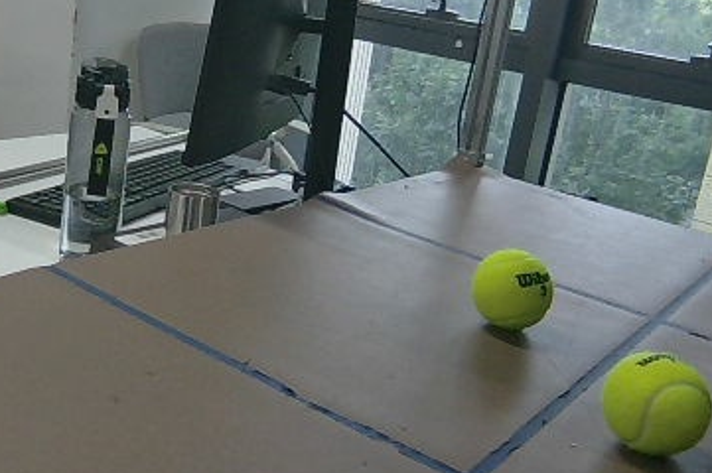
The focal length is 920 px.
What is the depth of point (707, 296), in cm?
94.7
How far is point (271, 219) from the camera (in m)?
1.00
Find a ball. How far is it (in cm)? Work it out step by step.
Location: (657, 401)
Endpoints: (656, 353), (656, 456)
Apparent size = 456 - 353 = 103 px
Actual size ≈ 6.5 cm
Distance from the camera = focal length · actual size / apparent size = 920 · 6.5 / 103 = 58.1 cm
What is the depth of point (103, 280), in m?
0.77
